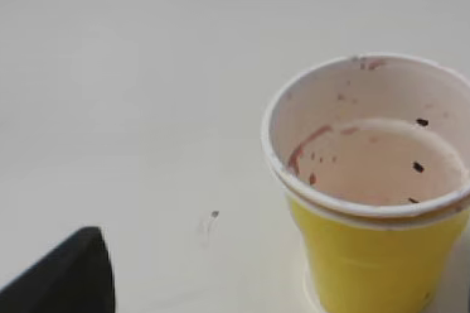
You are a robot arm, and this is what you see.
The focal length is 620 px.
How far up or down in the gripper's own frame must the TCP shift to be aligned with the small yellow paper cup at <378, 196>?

1.8 inches down.

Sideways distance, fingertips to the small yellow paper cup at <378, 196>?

1.4 inches to the right.

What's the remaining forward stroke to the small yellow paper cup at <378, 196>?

Around 4.5 inches.

